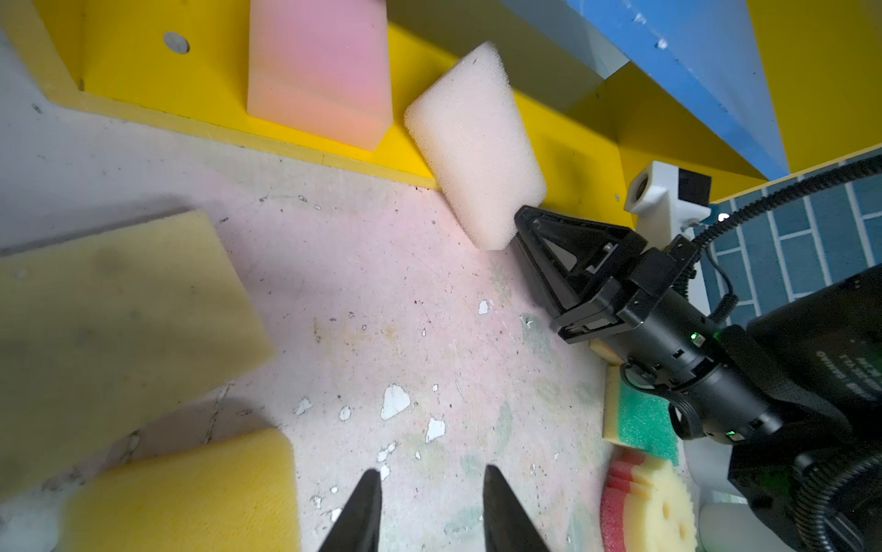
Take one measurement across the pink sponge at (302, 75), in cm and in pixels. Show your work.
Real span: about 7.1 cm
Opposite edges: (249, 75), (389, 75)
Span in the image = 389 - 249 = 140 px
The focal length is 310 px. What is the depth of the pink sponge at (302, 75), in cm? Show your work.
Depth = focal length * real span / span in the image = 310 * 7.1 / 140 = 15.7 cm
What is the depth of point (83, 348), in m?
0.111
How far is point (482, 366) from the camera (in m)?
0.237
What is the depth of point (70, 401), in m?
0.107
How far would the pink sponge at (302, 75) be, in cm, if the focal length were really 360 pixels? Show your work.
Depth = focal length * real span / span in the image = 360 * 7.1 / 140 = 18.3 cm
